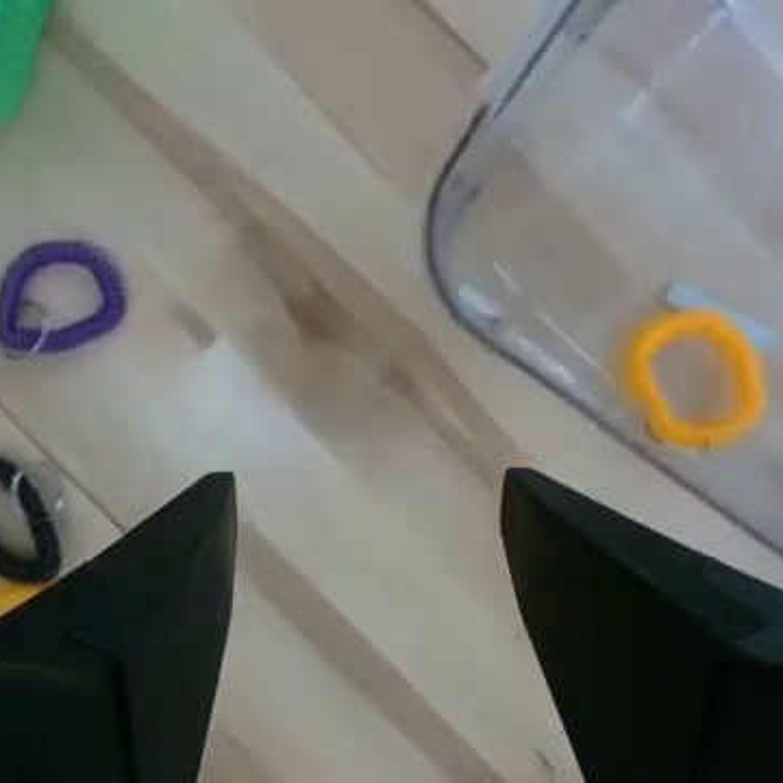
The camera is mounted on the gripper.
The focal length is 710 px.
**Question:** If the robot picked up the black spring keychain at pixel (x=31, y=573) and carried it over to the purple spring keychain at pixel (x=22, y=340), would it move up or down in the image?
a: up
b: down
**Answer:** a

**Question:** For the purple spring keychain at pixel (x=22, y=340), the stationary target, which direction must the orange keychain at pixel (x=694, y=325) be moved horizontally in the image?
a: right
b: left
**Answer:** b

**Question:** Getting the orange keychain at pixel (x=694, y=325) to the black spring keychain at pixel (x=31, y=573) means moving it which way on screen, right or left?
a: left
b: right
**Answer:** a

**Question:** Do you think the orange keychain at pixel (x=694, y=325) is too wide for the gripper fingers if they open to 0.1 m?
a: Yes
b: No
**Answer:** b

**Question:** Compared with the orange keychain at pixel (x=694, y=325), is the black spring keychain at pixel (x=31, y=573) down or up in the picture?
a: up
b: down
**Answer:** b

